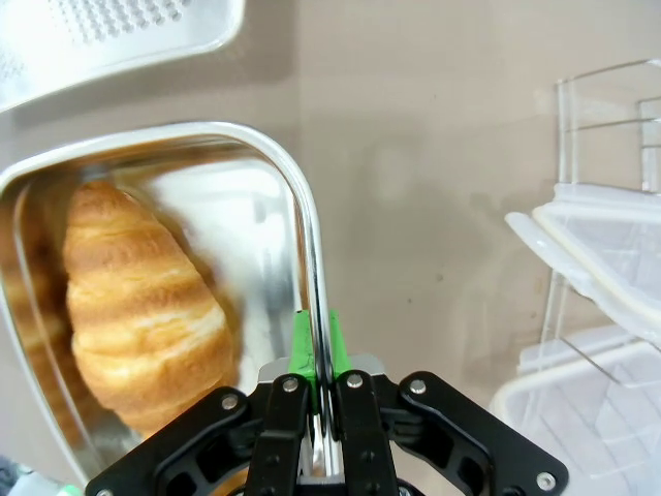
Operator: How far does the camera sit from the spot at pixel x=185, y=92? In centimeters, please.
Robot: 24.0
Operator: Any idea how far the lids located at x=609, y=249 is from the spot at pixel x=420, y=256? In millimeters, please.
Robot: 158
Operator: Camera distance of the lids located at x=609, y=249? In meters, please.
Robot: 0.237
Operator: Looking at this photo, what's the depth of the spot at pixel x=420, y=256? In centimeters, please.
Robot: 25.2
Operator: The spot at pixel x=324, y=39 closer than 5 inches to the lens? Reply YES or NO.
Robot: NO
